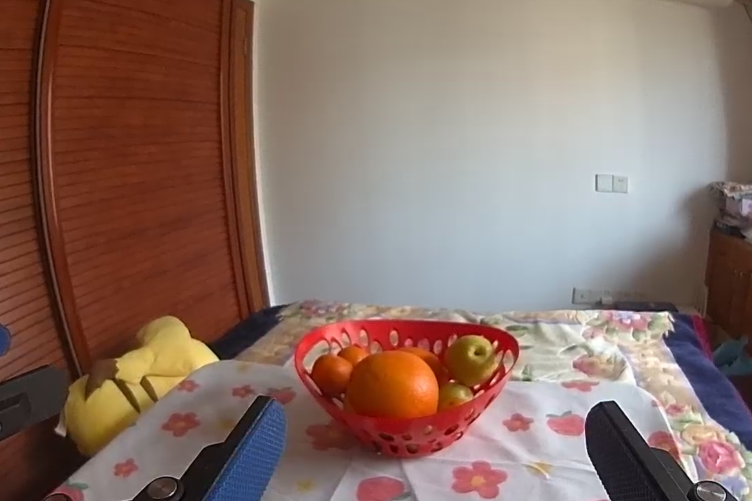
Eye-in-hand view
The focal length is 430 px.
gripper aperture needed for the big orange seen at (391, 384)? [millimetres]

82 millimetres, roughly.

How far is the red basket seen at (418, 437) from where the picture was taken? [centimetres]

It's 38.0 centimetres away.

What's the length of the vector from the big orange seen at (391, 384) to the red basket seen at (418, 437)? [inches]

Looks like 2.4 inches.

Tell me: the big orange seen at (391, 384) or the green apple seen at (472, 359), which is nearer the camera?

Going with the big orange.

